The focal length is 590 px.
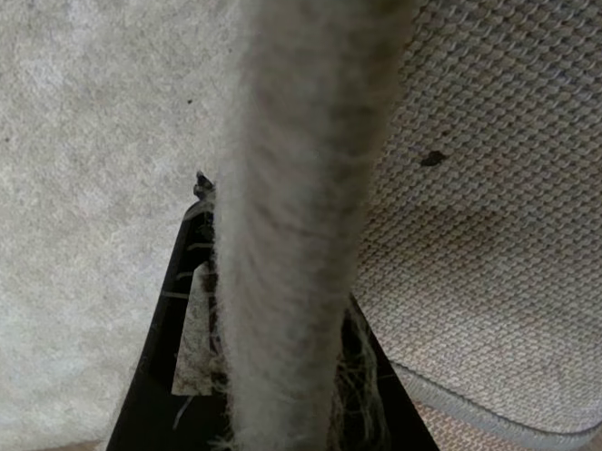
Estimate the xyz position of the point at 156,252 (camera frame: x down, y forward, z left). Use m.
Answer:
(0.016, 0.343, 0.086)

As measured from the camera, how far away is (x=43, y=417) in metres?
0.50

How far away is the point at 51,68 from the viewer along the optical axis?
10.36 inches

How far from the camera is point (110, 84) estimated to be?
267mm

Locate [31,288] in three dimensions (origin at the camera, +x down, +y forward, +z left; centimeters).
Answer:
(4.2, 37.3, 18.2)

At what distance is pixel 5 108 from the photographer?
0.28m

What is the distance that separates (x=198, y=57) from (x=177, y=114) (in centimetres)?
3.2

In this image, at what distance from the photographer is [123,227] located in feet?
1.08

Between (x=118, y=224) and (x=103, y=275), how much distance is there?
4.9 cm

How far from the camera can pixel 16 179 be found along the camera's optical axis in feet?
1.01

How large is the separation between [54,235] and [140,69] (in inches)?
5.19

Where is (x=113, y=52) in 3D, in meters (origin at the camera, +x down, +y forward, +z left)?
(-0.079, 0.257, 0.084)

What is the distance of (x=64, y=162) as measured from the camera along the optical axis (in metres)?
0.30

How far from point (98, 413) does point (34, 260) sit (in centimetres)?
19.2

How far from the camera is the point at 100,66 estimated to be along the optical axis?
0.26 meters

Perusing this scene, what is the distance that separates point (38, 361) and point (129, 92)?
269 millimetres

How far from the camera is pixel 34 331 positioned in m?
0.41
